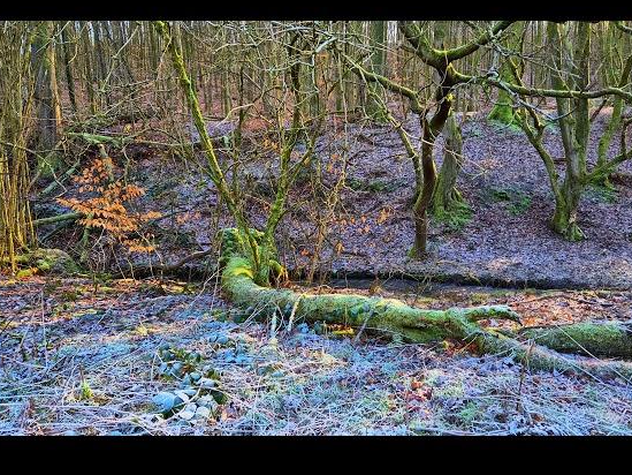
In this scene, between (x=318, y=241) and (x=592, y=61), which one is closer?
(x=318, y=241)

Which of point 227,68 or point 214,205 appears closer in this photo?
point 227,68

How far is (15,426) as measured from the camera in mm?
3049

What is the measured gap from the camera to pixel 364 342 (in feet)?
14.6

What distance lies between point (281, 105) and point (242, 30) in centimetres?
96

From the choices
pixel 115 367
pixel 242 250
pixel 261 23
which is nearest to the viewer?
pixel 115 367

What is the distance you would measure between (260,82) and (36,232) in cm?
545

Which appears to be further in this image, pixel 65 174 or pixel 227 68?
pixel 65 174

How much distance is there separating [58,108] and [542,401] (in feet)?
40.6

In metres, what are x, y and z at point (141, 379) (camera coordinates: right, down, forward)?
(-1.22, 0.99, 3.64)

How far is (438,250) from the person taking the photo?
1053 centimetres

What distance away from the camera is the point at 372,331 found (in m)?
4.59

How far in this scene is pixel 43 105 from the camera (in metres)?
14.0

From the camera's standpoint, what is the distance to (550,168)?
430 inches

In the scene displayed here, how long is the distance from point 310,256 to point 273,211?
2.67 meters

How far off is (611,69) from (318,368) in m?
12.5

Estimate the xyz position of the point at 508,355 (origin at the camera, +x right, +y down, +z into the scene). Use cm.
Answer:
(144, 89, 384)

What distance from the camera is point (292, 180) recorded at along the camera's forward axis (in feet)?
21.3

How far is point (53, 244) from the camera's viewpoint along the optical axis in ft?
34.8

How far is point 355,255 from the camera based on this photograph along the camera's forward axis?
10324 mm

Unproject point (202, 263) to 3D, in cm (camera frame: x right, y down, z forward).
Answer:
(-208, 47, 949)

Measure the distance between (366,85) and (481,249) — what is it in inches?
203

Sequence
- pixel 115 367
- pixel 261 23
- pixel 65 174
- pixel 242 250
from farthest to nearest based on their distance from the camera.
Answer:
pixel 65 174
pixel 242 250
pixel 261 23
pixel 115 367
